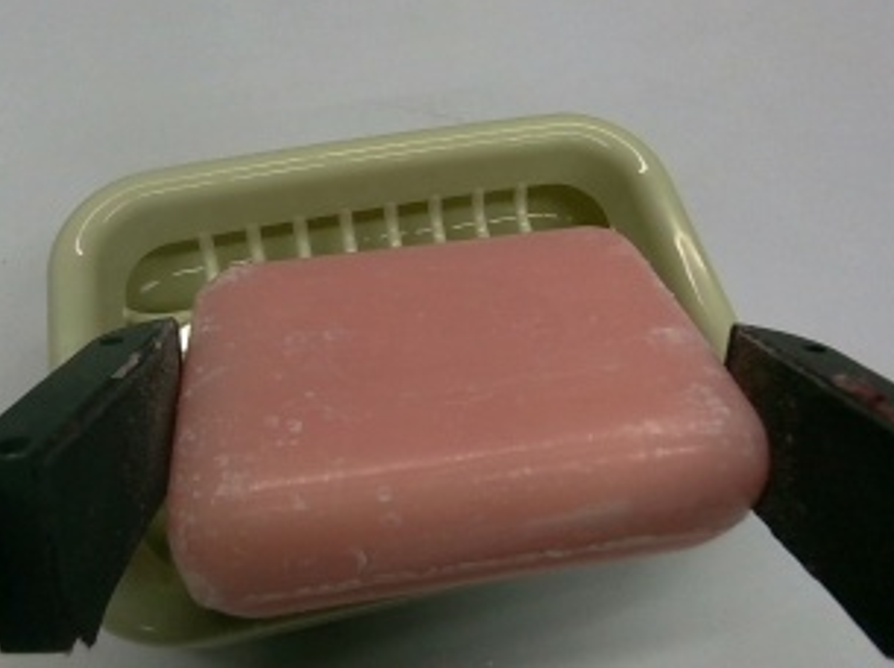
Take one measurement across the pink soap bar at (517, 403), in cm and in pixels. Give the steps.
Actual size ≈ 6.5 cm
Endpoints: (173, 452), (725, 374)
Size in pixels = √((725 − 173)² + (452 − 374)²) = 557 px
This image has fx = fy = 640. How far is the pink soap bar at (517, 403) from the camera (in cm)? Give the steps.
Distance from the camera = focal length × actual size / size in pixels = 640 × 6.5 / 557 = 7.5 cm
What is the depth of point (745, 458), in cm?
7.0
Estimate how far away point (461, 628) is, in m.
0.123
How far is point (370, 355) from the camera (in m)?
0.078
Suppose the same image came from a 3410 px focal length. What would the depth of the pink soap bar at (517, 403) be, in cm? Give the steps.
Distance from the camera = focal length × actual size / size in pixels = 3410 × 6.5 / 557 = 39.8 cm
